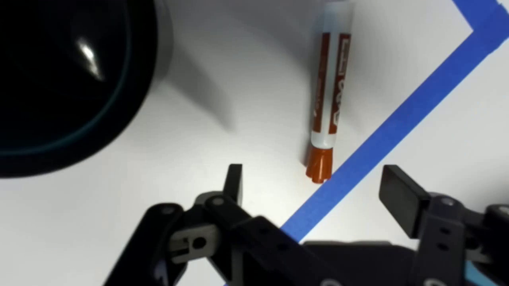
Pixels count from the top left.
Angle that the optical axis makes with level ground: 68 deg
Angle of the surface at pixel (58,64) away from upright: 70 deg
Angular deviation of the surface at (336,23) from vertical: 75 deg
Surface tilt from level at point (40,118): 87 deg
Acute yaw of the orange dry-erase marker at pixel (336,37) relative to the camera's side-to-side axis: 87 deg
